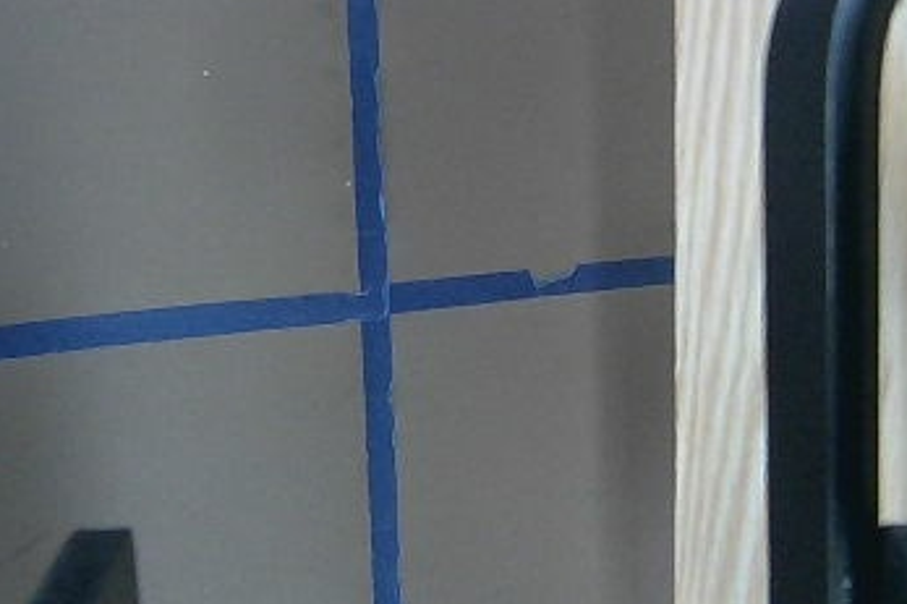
What is the distance that the fingertips are from the handle bar at pixel (822, 427)?

1.8 in

